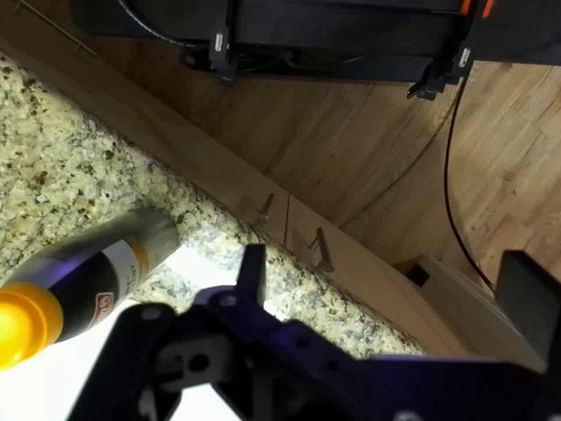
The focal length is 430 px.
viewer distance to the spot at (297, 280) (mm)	380
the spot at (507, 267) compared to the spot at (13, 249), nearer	spot at (507, 267)
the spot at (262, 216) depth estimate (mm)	447
